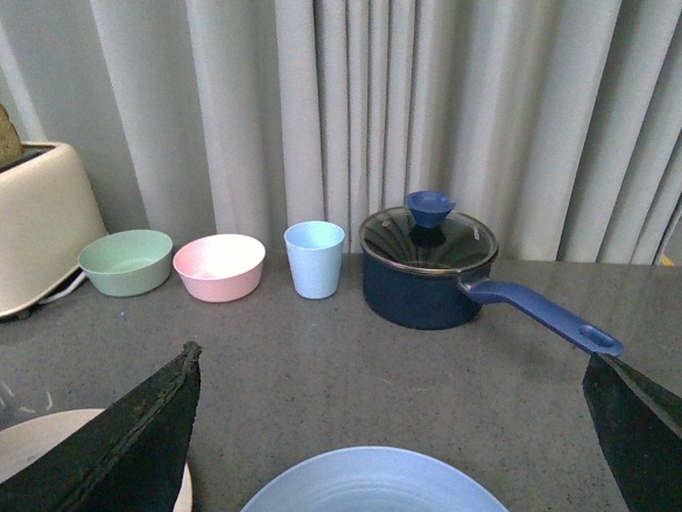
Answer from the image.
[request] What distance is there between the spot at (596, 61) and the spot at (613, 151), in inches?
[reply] Around 4.9 inches.
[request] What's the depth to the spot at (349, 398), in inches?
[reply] Around 18.0 inches.
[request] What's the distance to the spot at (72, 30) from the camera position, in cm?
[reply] Around 59.9 centimeters.
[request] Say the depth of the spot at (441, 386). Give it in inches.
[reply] Around 18.6 inches.
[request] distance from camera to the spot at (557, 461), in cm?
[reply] Around 39.3 centimeters.
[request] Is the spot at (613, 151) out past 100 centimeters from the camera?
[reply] No.
